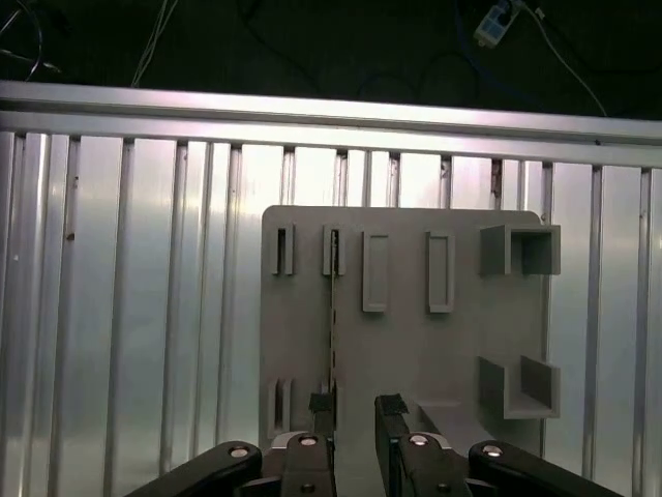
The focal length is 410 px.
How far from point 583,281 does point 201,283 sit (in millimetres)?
288

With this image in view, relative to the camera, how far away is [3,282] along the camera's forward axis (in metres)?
0.293

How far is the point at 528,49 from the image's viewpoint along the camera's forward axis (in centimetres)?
114.7

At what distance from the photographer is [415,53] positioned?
3.712ft

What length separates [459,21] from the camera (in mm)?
1138

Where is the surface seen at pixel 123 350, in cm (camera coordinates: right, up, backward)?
(-15.1, -7.1, -29.6)

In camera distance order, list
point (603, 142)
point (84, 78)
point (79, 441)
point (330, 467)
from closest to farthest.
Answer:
point (330, 467)
point (79, 441)
point (603, 142)
point (84, 78)

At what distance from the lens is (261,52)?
112.2cm

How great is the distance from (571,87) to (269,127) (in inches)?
46.58

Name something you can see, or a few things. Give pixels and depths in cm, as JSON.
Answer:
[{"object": "gray fixture", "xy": [414, 352], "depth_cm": 29.5}]

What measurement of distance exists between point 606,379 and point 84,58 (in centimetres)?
134.9

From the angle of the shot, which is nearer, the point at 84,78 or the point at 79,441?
the point at 79,441

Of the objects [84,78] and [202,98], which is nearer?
[202,98]

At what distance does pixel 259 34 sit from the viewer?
112.3cm

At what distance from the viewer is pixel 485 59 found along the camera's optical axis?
1140mm

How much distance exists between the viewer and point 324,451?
10.4 cm

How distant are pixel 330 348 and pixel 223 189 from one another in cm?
13.9

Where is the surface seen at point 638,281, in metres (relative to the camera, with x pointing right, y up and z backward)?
(0.237, -0.021, -0.311)
